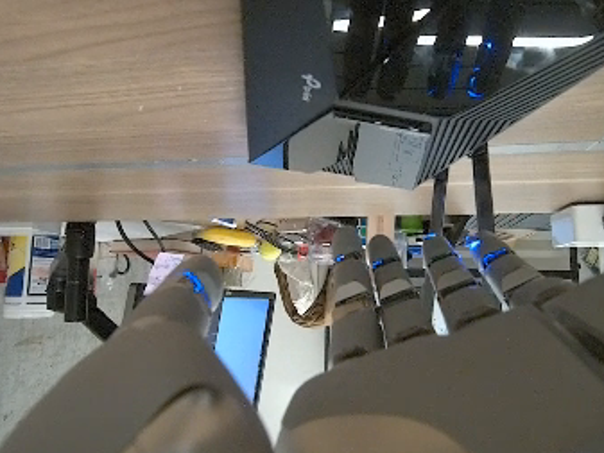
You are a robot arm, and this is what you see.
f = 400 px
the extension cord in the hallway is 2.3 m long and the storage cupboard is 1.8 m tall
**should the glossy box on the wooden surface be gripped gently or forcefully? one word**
gently

**which one closer to camera, the flat black plastic router seen at [477, 22] or pixel [257, 110]?**
The flat black plastic router seen at [477, 22].

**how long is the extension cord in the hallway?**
it's 2.3 m long

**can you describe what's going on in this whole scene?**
a dark robot hand with blue lights on its fingers is reaching toward a black tp-link device on a light wooden surface. past the edge there's a cluttered area with a screen, some cables, a woven basket and a few yellow items.

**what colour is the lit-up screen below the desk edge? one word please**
blue

